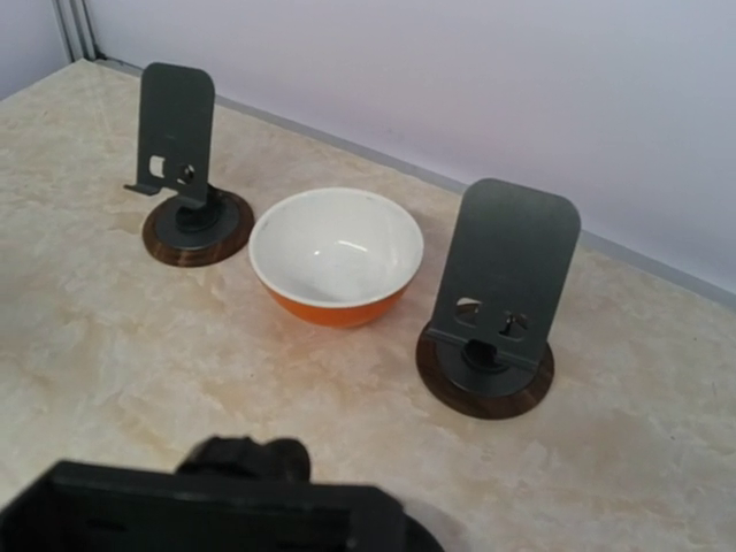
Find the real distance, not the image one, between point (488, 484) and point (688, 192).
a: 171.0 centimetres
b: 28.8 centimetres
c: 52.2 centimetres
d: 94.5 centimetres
b: 28.8 centimetres
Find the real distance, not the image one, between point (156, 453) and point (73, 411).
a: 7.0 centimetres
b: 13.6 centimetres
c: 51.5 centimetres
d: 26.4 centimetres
a: 7.0 centimetres
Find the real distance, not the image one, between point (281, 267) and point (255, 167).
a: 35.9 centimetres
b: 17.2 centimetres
b: 17.2 centimetres
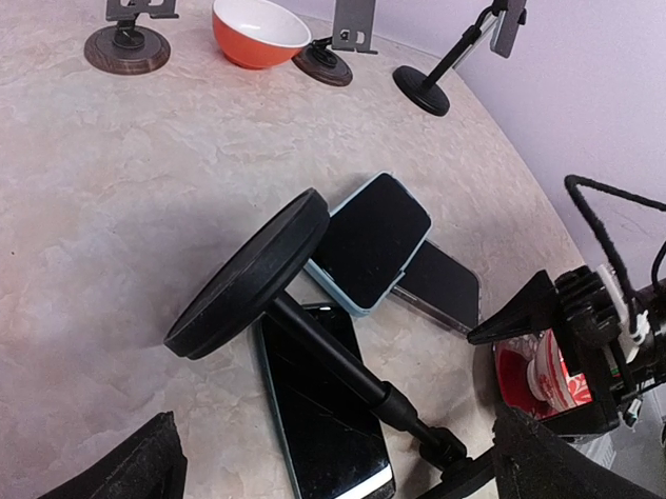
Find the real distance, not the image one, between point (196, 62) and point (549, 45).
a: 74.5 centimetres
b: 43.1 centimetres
a: 74.5 centimetres
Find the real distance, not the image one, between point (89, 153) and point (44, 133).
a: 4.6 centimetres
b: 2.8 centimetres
a: 4.6 centimetres
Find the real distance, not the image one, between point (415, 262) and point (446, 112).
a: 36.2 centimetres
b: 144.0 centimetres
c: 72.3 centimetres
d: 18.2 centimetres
a: 36.2 centimetres
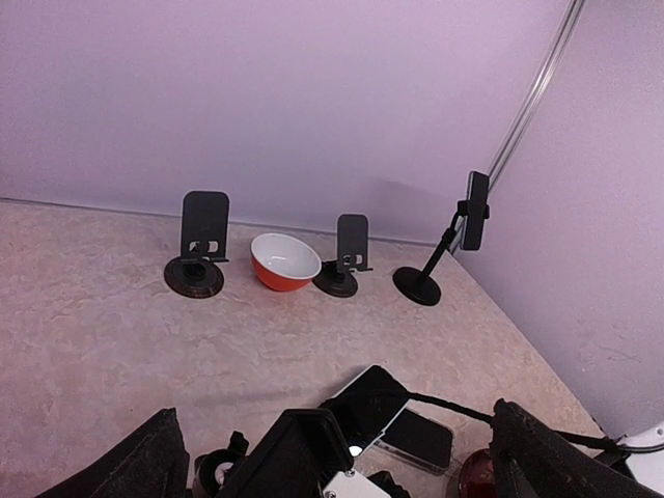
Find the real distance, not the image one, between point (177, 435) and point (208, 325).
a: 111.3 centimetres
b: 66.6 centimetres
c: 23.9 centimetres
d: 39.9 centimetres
d: 39.9 centimetres
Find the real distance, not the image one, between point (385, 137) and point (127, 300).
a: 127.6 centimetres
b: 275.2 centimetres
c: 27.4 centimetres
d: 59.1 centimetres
d: 59.1 centimetres
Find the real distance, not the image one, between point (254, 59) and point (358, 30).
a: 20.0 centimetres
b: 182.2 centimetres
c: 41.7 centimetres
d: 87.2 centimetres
a: 20.0 centimetres
